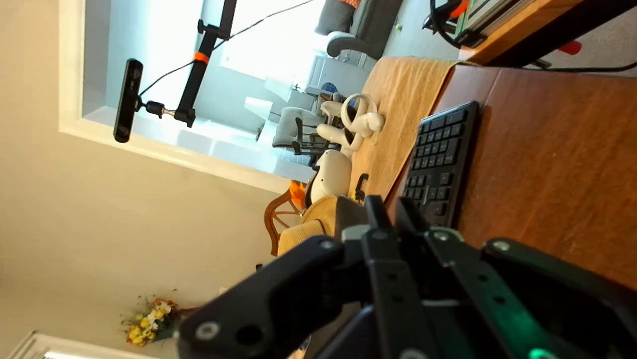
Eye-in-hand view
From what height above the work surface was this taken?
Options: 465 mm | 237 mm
237 mm
